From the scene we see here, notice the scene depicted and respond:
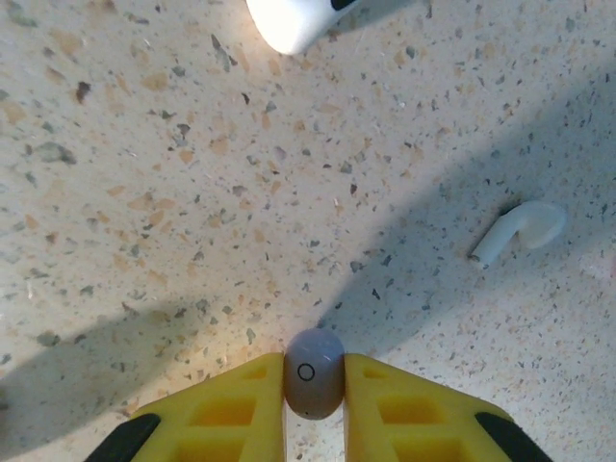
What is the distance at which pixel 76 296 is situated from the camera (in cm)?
7.4

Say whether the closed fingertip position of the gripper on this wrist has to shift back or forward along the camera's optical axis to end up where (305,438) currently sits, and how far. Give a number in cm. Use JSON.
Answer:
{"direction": "forward", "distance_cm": 1.8}

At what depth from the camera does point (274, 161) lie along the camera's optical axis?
84 millimetres

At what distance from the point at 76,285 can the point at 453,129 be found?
9.8 centimetres

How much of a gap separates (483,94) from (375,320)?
0.230ft

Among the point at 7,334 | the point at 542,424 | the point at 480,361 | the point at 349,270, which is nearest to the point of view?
the point at 7,334

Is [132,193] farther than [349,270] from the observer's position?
No

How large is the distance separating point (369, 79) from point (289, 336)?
0.066 m

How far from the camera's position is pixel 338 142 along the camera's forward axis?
0.291ft

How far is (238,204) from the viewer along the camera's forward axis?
8.3 cm

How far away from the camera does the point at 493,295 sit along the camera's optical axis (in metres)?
0.129

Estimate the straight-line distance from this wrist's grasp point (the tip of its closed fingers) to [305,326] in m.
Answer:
0.012

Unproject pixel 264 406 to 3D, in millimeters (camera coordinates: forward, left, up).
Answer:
(66, 8, -30)

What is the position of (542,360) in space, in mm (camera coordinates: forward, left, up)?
(155, -97, -52)

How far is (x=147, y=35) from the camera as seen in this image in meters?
0.067

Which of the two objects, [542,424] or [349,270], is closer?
[349,270]

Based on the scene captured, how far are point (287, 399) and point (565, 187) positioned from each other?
0.383 ft

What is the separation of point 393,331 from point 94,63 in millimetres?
99

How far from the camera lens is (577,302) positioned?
0.155 m

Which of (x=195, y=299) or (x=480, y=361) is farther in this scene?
(x=480, y=361)

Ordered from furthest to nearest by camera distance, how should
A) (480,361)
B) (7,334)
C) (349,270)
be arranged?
(480,361) > (349,270) > (7,334)

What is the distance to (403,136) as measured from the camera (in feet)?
0.314

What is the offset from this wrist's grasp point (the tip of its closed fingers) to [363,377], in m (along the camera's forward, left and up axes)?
(-0.016, -0.010, 0.005)

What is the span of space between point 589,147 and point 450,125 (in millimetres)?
65

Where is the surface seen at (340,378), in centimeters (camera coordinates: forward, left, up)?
(8.8, -0.7, -3.4)

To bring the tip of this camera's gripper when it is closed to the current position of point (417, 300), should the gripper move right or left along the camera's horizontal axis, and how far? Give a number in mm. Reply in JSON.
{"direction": "right", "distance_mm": 31}

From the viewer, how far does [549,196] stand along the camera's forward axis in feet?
0.417
